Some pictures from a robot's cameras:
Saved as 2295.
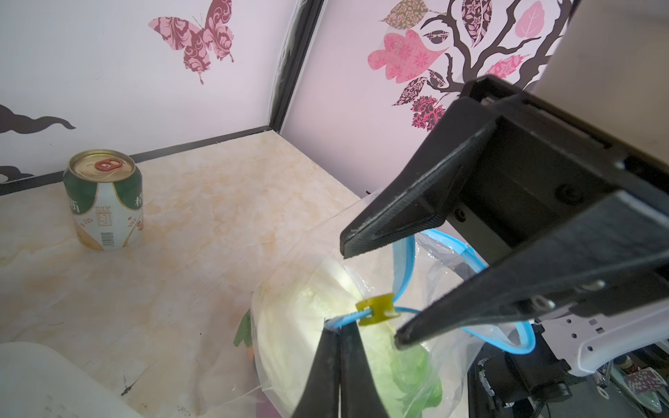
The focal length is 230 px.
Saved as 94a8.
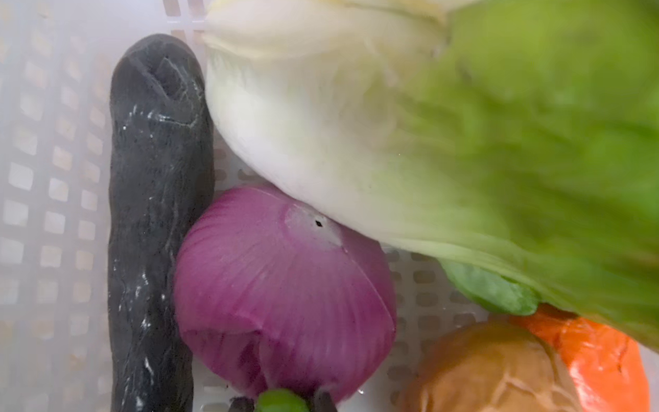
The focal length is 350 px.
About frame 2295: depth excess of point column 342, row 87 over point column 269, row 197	13 cm
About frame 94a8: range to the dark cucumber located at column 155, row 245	11 cm
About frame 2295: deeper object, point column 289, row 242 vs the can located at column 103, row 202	point column 289, row 242
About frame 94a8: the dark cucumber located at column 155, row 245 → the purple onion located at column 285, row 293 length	5 cm
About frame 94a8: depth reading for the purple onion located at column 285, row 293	10 cm
